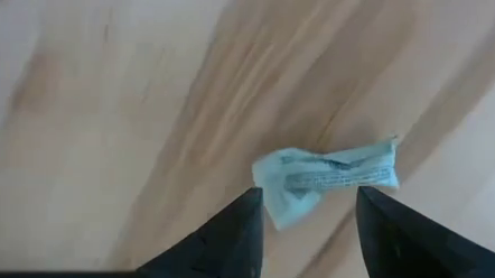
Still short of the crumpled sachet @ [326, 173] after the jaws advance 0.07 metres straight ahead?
No.
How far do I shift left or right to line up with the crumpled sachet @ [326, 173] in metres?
Right: 0.007 metres.
